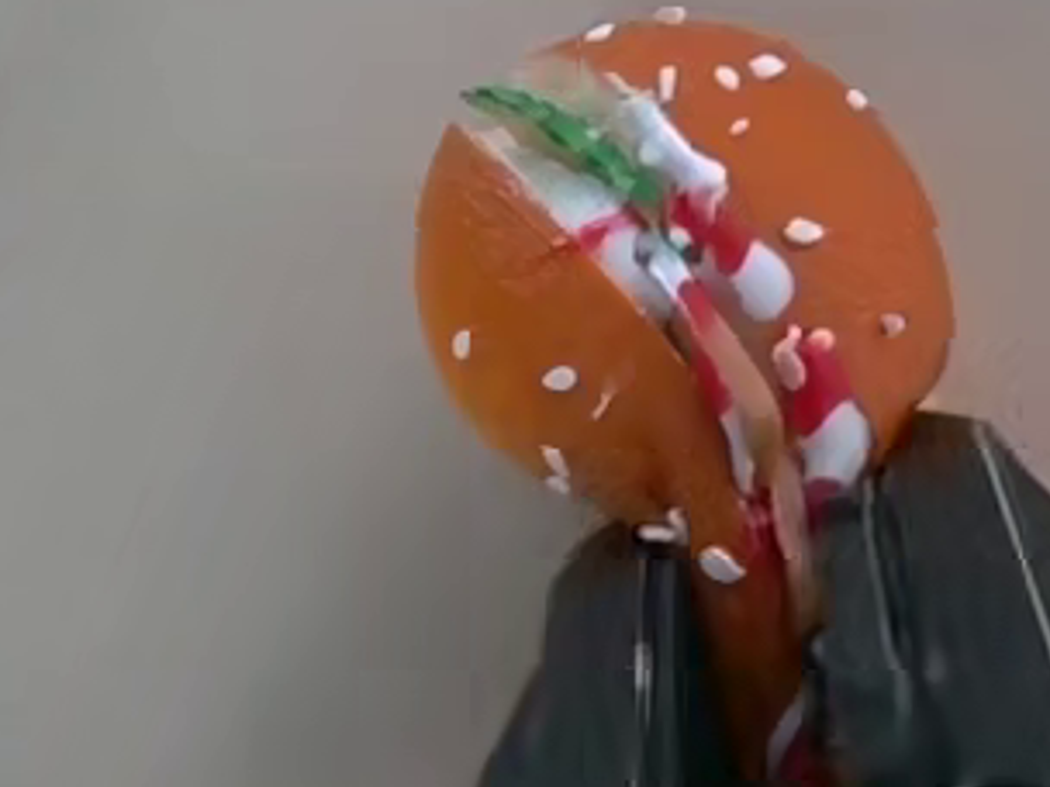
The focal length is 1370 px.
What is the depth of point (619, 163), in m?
0.083
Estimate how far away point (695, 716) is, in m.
0.073
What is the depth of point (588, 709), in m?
0.071
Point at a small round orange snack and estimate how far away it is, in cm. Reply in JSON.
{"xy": [685, 291], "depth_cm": 8.0}
